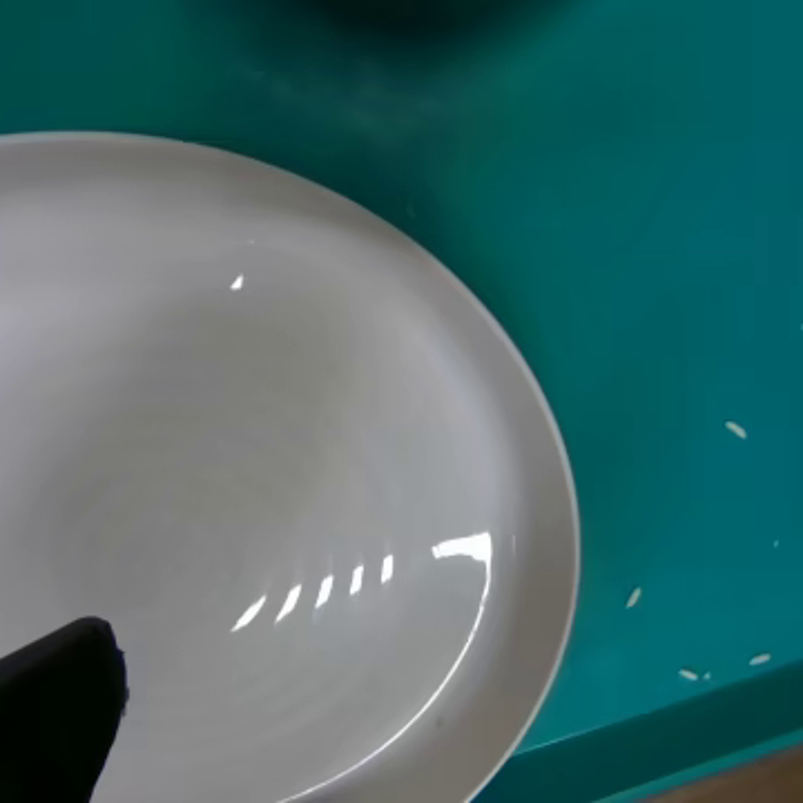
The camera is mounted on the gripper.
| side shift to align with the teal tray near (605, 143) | right: 1.2 inches |
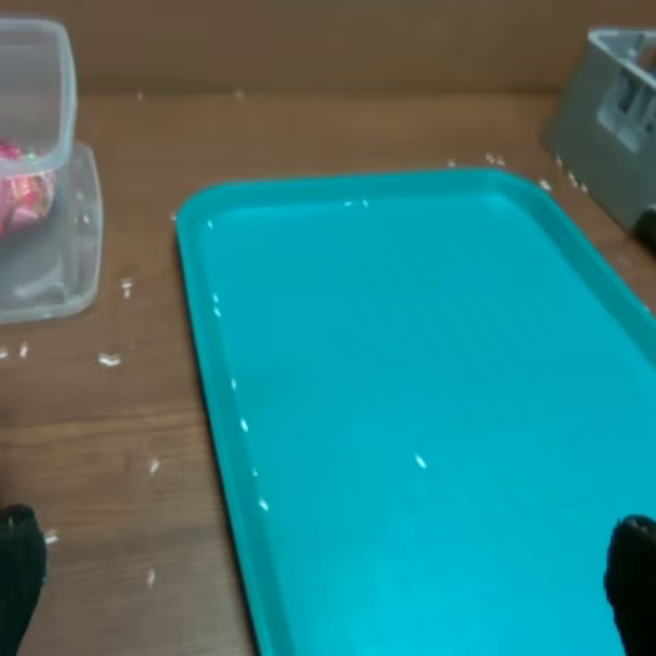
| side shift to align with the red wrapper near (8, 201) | left: 6.6 inches |
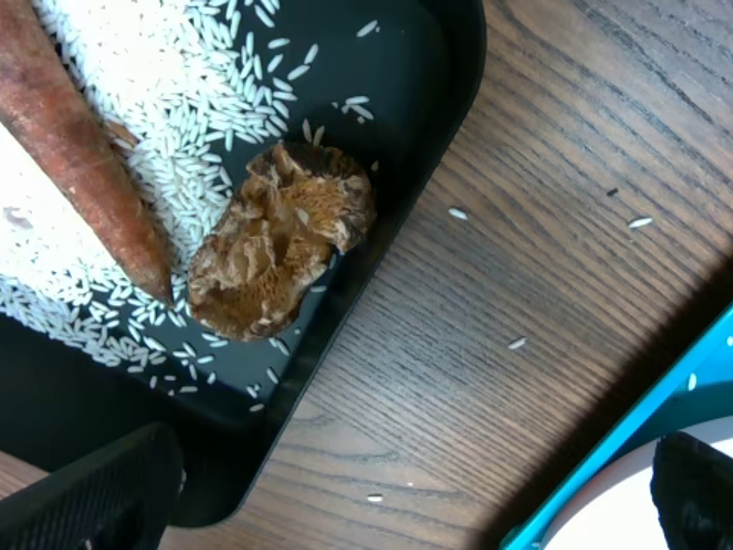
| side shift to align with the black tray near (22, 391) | left: 5.5 inches |
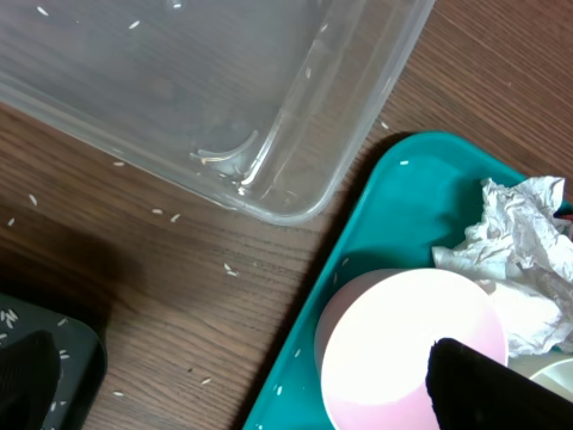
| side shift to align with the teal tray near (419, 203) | right: 4.7 inches |
